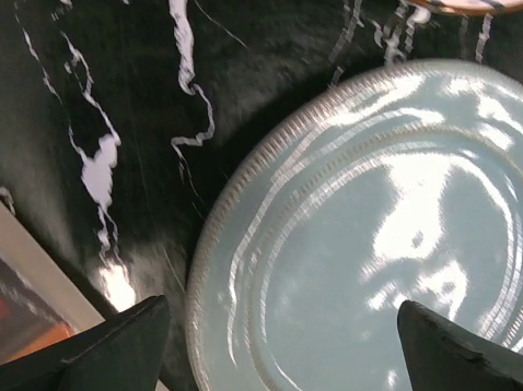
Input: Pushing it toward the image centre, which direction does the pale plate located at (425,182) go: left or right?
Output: left
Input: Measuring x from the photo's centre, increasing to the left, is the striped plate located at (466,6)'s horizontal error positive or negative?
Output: negative
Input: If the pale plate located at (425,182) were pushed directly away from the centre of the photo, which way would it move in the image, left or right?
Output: right
